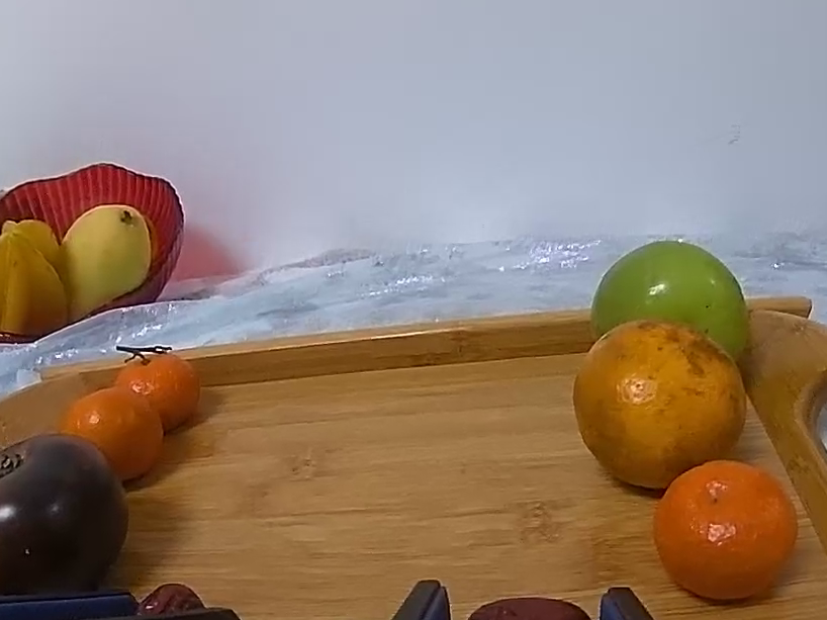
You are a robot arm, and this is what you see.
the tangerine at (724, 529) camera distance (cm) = 17
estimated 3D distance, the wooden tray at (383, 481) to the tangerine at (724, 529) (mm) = 121
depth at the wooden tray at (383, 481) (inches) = 10
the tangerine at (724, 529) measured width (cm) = 4
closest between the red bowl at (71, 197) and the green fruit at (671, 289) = green fruit
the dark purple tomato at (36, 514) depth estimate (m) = 0.18
